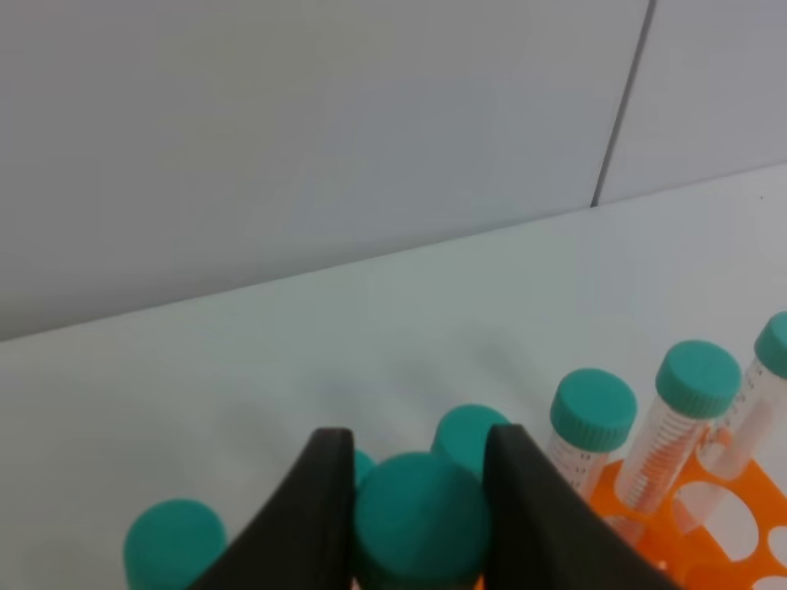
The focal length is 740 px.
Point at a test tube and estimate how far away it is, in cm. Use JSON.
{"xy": [422, 525], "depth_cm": 10.2}
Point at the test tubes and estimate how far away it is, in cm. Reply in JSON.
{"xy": [670, 432], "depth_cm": 21.1}
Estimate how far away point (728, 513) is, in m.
0.30
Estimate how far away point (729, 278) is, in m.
0.42
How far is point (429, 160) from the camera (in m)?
0.39
